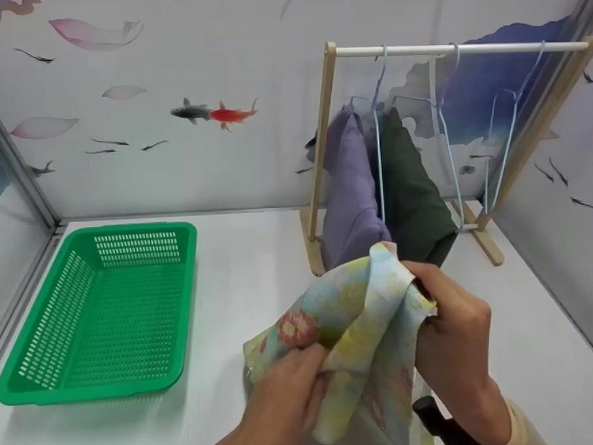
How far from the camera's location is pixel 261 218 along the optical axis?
901mm

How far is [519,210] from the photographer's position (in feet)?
3.025

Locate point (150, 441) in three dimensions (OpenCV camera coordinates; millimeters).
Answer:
(-231, 345, 542)

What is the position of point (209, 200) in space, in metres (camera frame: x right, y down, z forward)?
(-0.242, -0.060, 0.951)

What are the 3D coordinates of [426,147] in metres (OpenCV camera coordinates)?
(0.332, -0.191, 0.897)

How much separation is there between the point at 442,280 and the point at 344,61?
0.610m

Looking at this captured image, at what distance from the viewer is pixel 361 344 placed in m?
0.321

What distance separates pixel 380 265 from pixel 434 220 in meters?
0.340

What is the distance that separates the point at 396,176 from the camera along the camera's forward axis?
710 millimetres

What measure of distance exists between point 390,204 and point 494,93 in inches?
14.91

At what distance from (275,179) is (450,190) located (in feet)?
1.657

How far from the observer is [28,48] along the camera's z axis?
0.624 meters

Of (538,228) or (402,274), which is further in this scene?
(538,228)

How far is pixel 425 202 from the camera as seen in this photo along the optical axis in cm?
62.6

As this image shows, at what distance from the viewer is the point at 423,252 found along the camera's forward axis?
61.3cm

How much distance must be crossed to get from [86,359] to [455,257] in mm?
827

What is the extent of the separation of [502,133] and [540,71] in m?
0.156

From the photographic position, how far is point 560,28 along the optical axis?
0.734m

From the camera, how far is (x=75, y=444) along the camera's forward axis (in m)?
0.534
